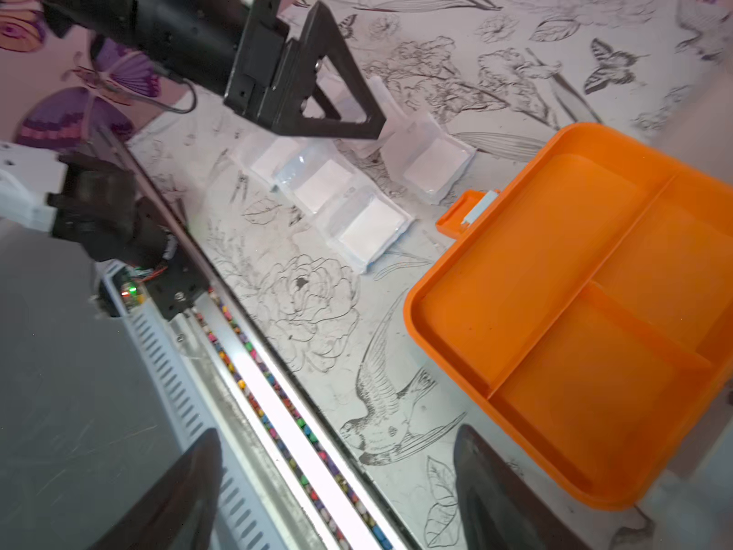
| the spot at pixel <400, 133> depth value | 43.3cm |
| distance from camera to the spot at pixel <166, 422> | 34.0cm |
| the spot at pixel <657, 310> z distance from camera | 23.4cm |
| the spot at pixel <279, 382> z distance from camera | 34.8cm |
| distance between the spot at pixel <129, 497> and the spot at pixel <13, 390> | 23.2cm |
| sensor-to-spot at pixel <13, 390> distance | 36.8cm |
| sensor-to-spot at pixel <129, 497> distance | 31.7cm |
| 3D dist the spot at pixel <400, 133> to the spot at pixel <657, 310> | 32.5cm |
